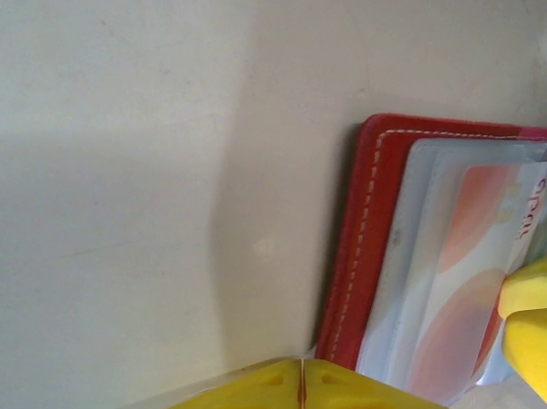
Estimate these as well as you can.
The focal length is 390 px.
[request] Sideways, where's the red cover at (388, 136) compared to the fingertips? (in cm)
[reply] Right: 1.7 centimetres.
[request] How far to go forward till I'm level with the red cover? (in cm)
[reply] 0.9 centimetres.
